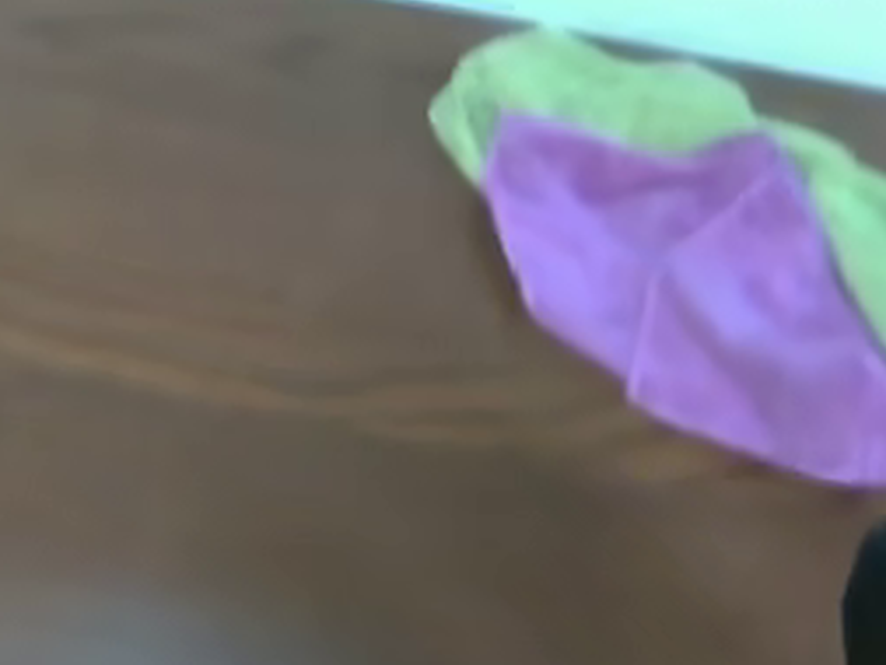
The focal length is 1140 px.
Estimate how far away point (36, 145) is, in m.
0.579
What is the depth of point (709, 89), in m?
0.607
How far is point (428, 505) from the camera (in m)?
0.454
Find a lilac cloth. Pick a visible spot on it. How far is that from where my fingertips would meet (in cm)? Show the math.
Where the fingertips would meet: pixel (277, 604), depth: about 9.5 cm
Lilac cloth: pixel (667, 246), depth: about 55.8 cm
Forward = object depth - fingertip depth = 55.8 - 9.5 = 46.3 cm
Right of the fingertips: about 19.0 cm
Down from the fingertips: about -0.6 cm
Straight-line distance = sqrt(forward^2 + right^2 + down^2) = sqrt(46.3^2 + 19.0^2 + (-0.6)^2) = 50.1 cm
